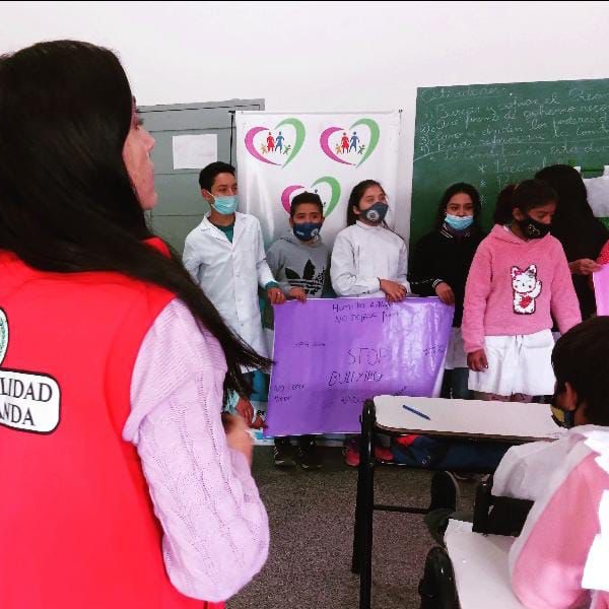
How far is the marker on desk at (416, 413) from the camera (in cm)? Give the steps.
Edges: (402, 405), (430, 419)
Real size ~ 10.4 cm
Apparent size = sqrt((430 - 402)**2 + (419 - 405)**2) = 31 px
Focal length ~ 550 px
Distance = focal length * real size / apparent size = 550 * 10.4 / 31 = 184.5 cm
